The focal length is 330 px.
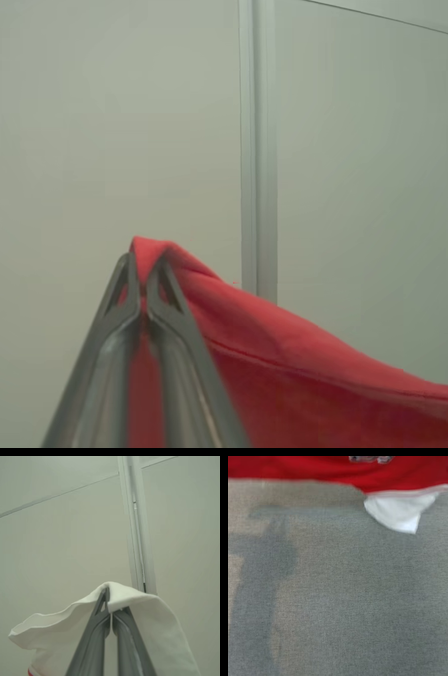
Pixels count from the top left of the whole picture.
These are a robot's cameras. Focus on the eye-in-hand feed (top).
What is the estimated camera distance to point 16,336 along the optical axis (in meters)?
0.389

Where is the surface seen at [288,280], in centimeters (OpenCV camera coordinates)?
(11.1, 10.3, 62.2)

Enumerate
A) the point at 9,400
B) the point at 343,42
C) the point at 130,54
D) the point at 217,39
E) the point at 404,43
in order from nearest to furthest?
the point at 9,400 → the point at 130,54 → the point at 217,39 → the point at 343,42 → the point at 404,43

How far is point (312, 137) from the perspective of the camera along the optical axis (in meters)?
0.655

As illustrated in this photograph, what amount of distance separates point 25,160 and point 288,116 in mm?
454

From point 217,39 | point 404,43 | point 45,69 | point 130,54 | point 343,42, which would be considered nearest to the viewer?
point 45,69

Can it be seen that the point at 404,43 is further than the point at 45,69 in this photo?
Yes

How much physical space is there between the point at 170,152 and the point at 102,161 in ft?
0.360

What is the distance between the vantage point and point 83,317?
1.433 ft

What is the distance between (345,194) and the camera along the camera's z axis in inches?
27.14

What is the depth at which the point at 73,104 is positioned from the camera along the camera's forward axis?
0.440 meters

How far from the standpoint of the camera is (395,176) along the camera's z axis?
755 mm

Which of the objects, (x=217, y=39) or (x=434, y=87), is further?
(x=434, y=87)

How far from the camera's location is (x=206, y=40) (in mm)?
550

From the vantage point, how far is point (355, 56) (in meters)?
0.693

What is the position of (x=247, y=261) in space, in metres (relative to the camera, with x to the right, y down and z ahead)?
(0.039, 0.065, 0.587)

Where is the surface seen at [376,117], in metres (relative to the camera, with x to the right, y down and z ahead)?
(0.293, -0.208, 0.728)

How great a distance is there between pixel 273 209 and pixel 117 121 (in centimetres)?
30.6

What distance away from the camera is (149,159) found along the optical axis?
0.496 metres

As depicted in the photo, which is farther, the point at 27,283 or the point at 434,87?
the point at 434,87

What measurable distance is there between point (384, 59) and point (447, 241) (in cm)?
40.7

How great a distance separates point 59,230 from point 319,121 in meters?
0.504

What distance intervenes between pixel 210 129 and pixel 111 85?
172 mm
